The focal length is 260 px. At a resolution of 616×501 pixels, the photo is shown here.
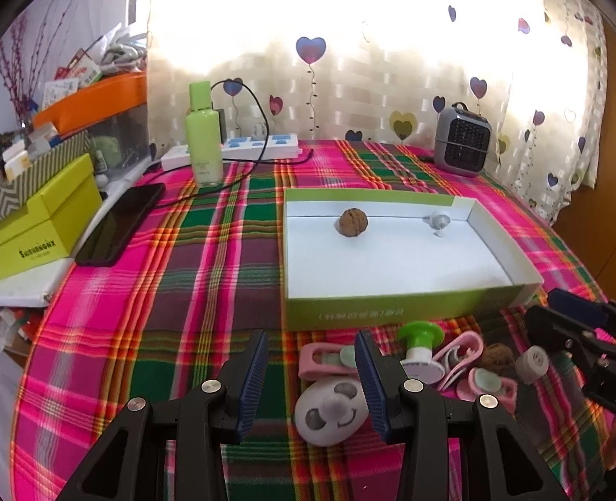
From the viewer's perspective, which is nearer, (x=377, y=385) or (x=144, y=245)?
(x=377, y=385)

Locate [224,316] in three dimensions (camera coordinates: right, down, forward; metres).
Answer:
(-0.062, 0.048, 0.181)

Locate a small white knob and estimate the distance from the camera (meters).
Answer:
(440,223), 0.263 meters

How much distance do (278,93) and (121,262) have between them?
0.455 metres

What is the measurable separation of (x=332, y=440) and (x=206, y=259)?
0.187 m

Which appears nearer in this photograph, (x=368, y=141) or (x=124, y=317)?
(x=124, y=317)

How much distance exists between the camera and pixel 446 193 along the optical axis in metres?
0.360

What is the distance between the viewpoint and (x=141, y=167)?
45.2cm

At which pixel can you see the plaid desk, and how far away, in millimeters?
(185, 279), 209 millimeters

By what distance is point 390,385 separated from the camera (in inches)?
2.90

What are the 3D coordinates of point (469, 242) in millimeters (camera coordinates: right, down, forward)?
(189, -12, 260)

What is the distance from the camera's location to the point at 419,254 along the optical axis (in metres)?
0.240

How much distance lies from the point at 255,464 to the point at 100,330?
0.547ft

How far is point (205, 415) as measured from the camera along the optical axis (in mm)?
59

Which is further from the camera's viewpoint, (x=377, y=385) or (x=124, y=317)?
(x=124, y=317)

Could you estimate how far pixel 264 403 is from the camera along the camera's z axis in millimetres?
133

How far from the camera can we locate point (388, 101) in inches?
20.39

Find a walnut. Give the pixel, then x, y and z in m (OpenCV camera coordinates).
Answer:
[353,223], at (0.044, -0.027, 0.245)

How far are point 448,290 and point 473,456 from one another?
12.9 centimetres

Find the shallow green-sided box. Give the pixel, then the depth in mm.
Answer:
[395,311], 165 mm

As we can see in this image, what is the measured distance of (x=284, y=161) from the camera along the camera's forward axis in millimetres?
421
